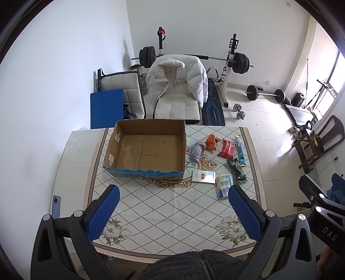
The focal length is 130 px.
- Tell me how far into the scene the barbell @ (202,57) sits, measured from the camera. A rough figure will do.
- 1454 millimeters
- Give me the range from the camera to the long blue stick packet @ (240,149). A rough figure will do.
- 617 millimeters
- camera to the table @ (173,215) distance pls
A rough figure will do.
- 486 millimeters
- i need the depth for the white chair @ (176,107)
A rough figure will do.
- 1247 millimeters
